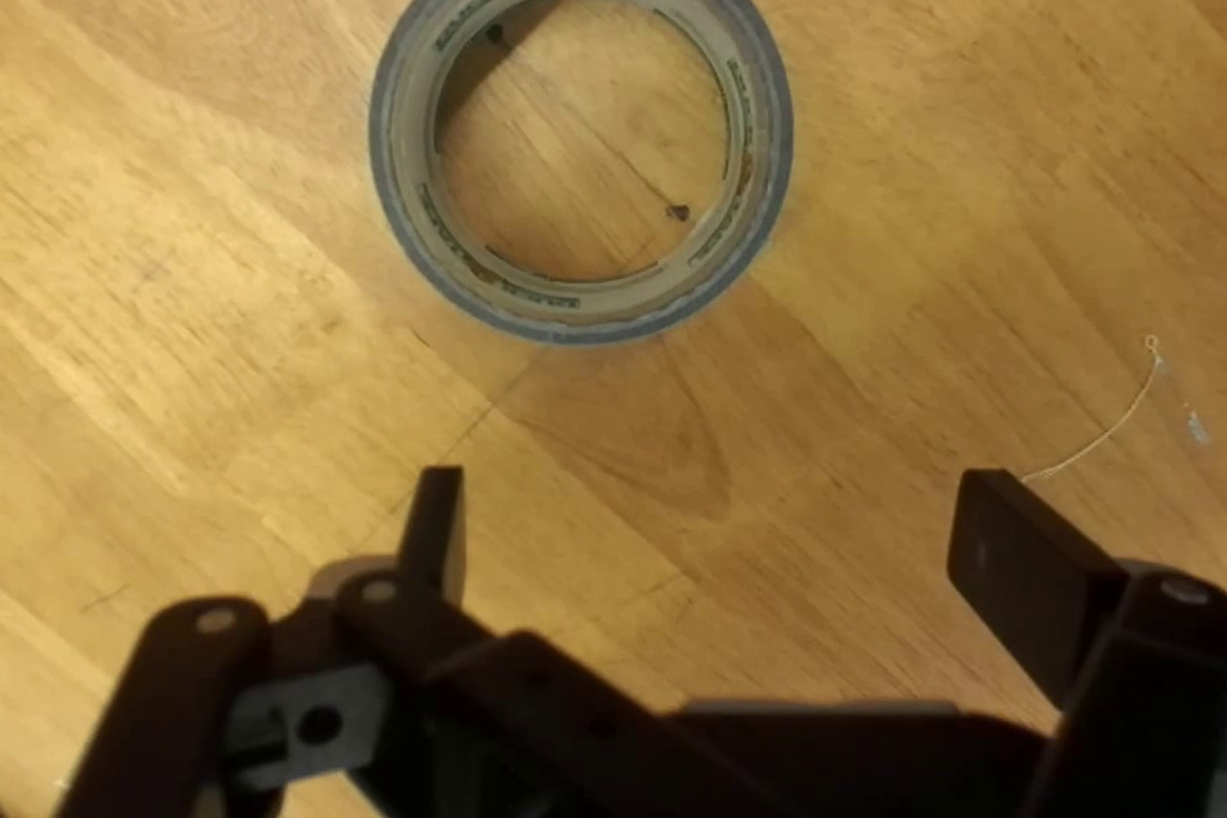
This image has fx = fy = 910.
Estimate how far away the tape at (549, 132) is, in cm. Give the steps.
Physical span ≈ 9.1 cm
Endpoints: (370, 132), (792, 132)
Span in pixels = 792 − 370 = 422 px
Distance from the camera = focal length × physical span / span in pixels = 910 × 9.1 / 422 = 19.6 cm
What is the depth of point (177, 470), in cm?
27.5
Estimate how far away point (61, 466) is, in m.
0.277
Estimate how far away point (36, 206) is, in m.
0.258
